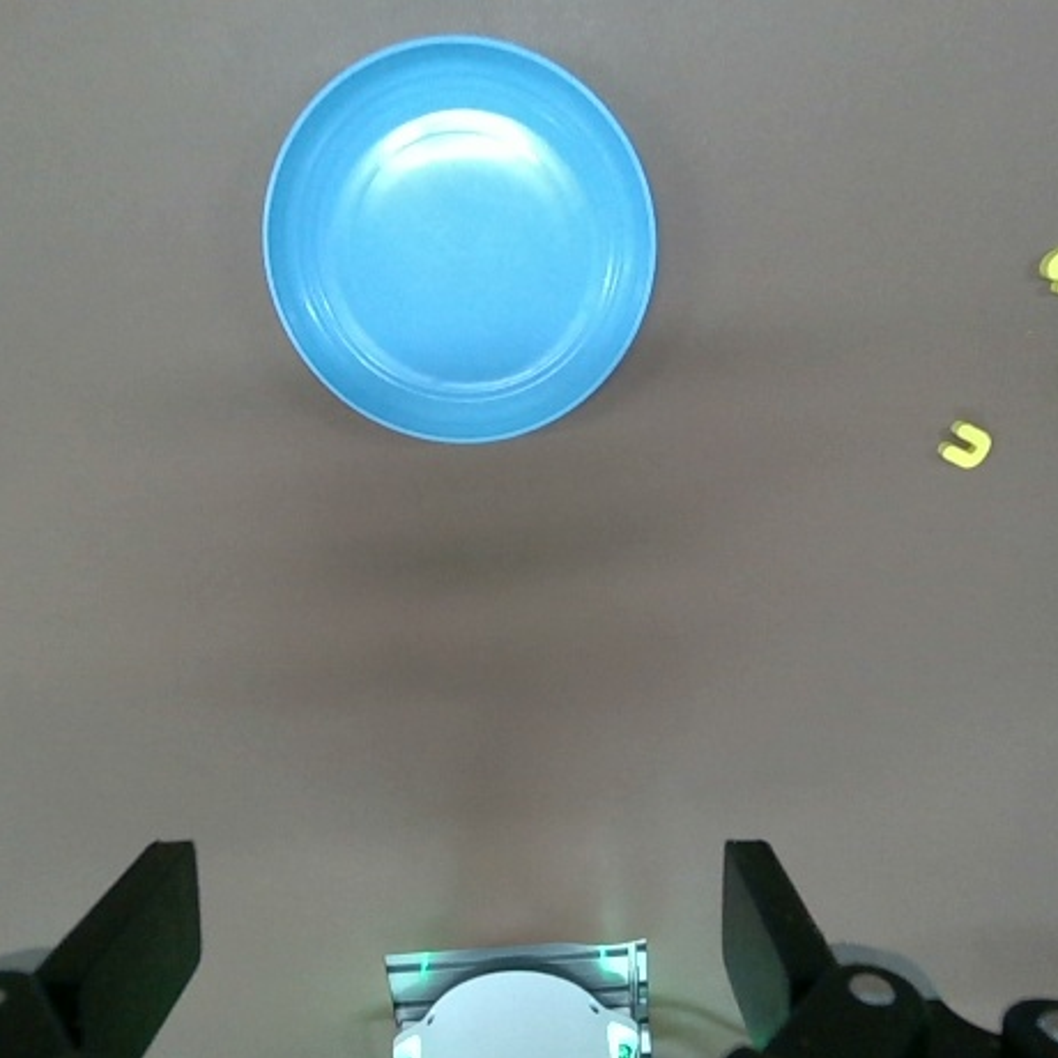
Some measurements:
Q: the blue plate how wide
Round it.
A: about 8 inches
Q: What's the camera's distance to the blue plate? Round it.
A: about 18 inches
